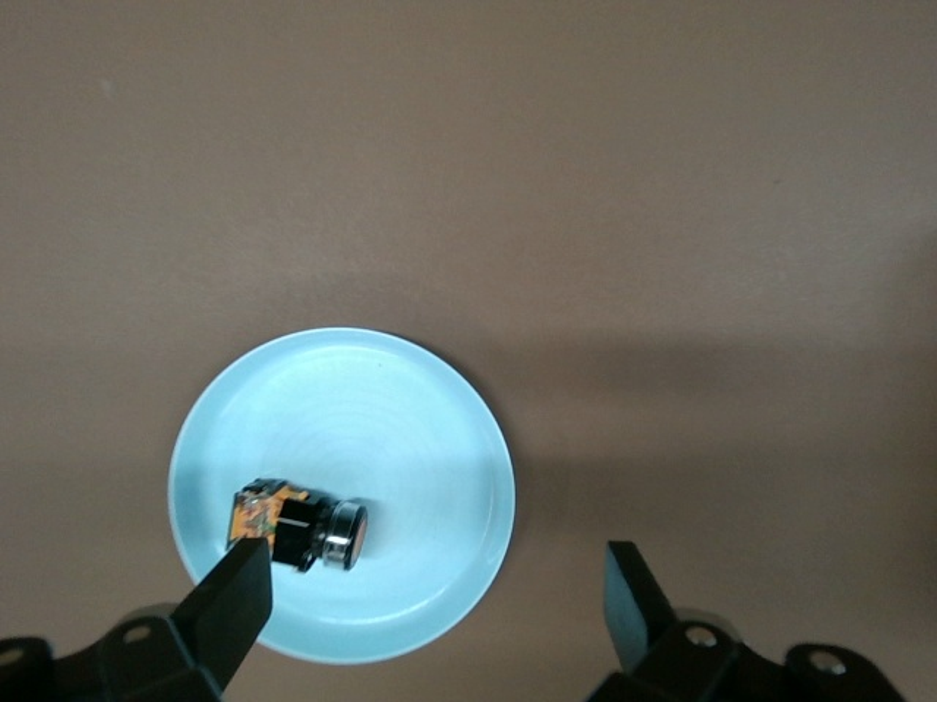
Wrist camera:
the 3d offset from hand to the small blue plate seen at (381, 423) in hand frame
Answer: left by 4.1 cm, up by 1.2 cm, forward by 15.6 cm
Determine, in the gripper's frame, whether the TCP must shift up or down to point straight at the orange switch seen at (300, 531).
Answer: down
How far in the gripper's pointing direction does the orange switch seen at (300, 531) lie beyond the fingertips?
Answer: 12.7 cm
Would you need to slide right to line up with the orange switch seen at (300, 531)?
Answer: nope
